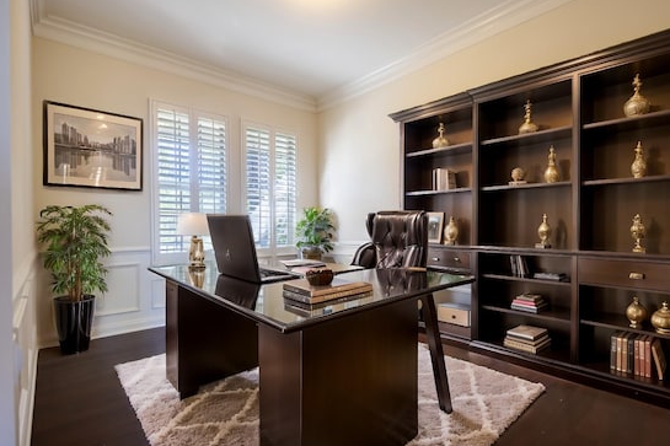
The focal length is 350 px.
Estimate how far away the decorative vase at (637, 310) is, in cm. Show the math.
Opposite edges: (635, 296), (635, 329)
Real size ≈ 20.8 cm
Apparent size = 329 − 296 = 33 px
Depth = focal length × real size ÷ apparent size = 350 × 20.8 ÷ 33 = 220.6 cm
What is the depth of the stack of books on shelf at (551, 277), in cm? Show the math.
Opposite edges: (533, 276), (568, 278)
Real size ≈ 26.8 cm
Apparent size = √((568 − 533)² + (278 − 276)²) = 35 px
Depth = focal length × real size ÷ apparent size = 350 × 26.8 ÷ 35 = 268.0 cm
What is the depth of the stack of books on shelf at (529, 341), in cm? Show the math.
Opposite edges: (505, 333), (550, 343)
Real size ≈ 35.0 cm
Apparent size = √((550 − 505)² + (343 − 333)²) = 46 px
Depth = focal length × real size ÷ apparent size = 350 × 35.0 ÷ 46 = 266.3 cm
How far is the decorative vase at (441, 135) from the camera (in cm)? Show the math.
Opposite edges: (440, 122), (440, 148)
Real size ≈ 25.6 cm
Apparent size = 148 − 122 = 26 px
Depth = focal length × real size ÷ apparent size = 350 × 25.6 ÷ 26 = 344.6 cm
